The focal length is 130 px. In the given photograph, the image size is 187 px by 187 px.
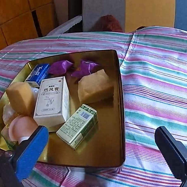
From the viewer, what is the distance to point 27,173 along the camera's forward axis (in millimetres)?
66

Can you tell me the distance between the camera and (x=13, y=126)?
20.5 cm

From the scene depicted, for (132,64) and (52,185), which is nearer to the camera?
(52,185)

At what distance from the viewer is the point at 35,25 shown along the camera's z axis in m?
1.08

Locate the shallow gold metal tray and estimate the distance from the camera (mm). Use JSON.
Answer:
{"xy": [115, 143], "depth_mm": 203}

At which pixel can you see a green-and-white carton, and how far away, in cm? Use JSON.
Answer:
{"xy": [79, 125], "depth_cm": 19.5}

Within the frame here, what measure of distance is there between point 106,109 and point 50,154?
14.0 centimetres

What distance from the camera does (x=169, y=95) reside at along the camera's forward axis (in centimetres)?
25.7

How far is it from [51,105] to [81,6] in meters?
1.12

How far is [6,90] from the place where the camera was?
0.756 ft

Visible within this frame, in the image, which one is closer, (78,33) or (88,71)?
(88,71)

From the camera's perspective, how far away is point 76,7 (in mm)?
987

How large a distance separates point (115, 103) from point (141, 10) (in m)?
0.84

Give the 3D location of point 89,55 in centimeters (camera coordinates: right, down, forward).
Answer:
(-1.1, -10.3, 33.4)

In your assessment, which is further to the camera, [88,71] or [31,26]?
[31,26]

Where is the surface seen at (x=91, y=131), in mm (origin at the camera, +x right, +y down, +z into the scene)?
(-5, 68, 227)

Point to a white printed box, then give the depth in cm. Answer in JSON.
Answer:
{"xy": [53, 101], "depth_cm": 20.9}

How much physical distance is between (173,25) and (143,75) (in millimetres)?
744

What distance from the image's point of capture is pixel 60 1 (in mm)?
1153

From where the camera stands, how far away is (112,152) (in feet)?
0.63
